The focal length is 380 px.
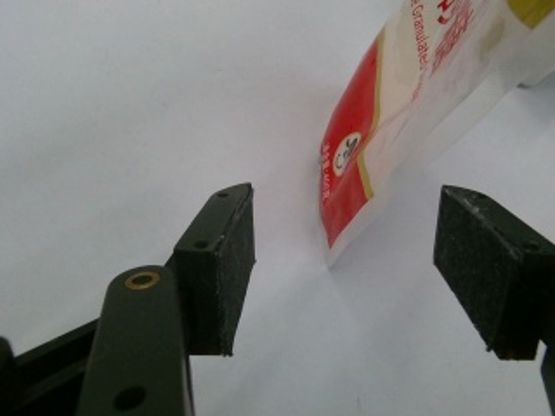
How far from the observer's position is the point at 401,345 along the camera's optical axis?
17.6cm

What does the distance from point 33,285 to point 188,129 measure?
0.102 metres

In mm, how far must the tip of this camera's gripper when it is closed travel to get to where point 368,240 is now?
94

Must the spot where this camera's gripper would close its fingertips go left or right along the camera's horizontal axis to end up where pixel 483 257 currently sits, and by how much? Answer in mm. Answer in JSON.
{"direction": "right", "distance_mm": 26}

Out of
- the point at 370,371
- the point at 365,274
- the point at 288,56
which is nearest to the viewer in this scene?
the point at 370,371

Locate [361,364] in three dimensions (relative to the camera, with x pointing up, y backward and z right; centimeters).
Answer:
(-7.2, -16.9, 3.9)

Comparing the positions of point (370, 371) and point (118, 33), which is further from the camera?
point (118, 33)

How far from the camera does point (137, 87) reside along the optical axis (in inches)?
8.41

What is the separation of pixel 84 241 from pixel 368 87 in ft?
0.460

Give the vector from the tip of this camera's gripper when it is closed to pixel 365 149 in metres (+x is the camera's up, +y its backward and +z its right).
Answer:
(0.025, -0.035, 0.015)

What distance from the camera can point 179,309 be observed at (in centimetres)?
6.6

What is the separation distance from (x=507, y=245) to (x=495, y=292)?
0.011 meters

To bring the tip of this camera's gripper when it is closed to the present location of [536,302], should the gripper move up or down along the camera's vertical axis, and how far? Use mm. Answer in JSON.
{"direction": "down", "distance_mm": 17}

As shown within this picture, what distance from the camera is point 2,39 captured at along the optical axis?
0.210 m

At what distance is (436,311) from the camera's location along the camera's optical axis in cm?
18.8

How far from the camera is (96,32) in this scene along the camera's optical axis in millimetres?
225

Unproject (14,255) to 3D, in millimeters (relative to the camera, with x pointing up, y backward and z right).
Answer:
(-20, -163, -107)

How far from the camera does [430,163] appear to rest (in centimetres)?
23.3

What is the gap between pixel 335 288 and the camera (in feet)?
0.601

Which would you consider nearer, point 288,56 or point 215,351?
point 215,351

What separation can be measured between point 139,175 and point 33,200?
4.5 centimetres

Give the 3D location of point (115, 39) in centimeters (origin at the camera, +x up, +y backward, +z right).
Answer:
(9.8, -22.6, -9.3)

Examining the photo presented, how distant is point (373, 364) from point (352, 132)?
4.19 inches

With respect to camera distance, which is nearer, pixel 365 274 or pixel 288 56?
pixel 365 274

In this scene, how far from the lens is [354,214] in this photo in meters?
0.144

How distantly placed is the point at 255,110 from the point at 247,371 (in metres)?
0.142

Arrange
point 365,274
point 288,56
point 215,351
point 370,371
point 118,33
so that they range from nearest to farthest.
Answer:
point 215,351 < point 370,371 < point 365,274 < point 118,33 < point 288,56
